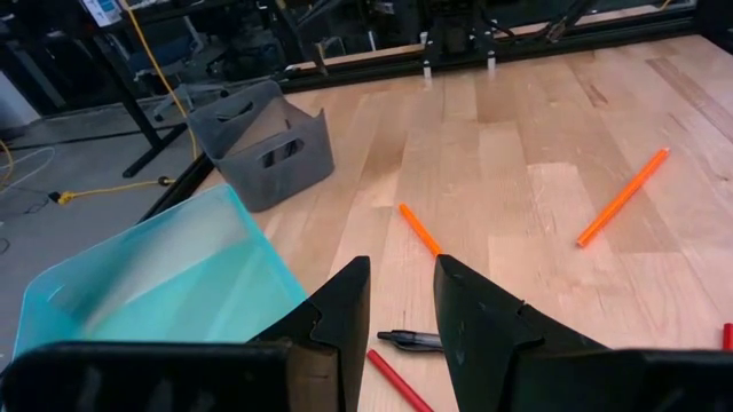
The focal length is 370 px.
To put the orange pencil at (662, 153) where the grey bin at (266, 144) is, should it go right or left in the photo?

Left.

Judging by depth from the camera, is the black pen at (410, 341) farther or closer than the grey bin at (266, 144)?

Closer.

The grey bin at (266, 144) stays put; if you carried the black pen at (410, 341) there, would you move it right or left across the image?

Left.

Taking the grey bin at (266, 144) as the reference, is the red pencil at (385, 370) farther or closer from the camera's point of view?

Closer.

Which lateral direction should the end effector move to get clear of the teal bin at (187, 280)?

Right.

